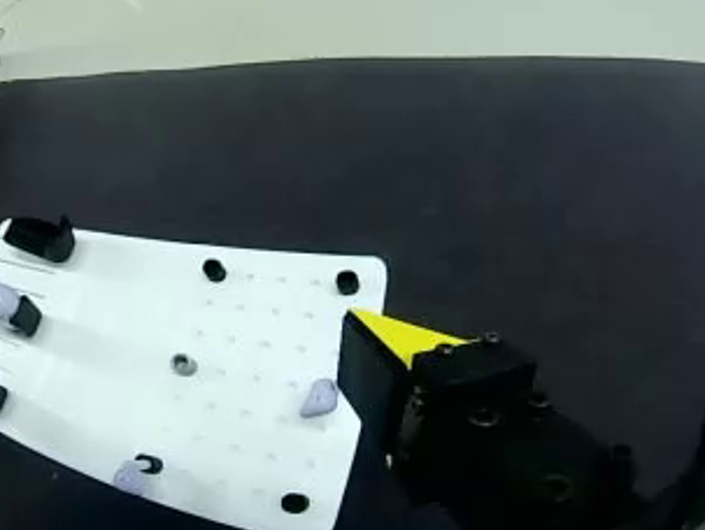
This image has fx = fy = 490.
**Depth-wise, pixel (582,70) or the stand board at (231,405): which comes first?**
the stand board at (231,405)

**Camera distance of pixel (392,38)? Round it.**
about 59 in

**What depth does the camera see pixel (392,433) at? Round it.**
about 4 in

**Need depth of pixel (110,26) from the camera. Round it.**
about 71 in

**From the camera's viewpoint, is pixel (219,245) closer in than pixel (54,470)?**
no

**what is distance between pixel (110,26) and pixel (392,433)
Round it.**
about 90 in

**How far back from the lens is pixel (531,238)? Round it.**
about 11 in

